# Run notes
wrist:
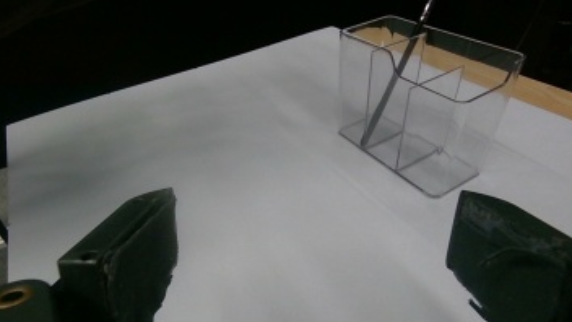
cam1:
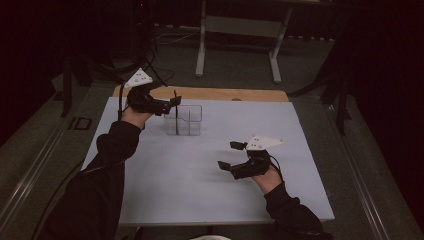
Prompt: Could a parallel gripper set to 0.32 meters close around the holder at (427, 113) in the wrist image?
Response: yes

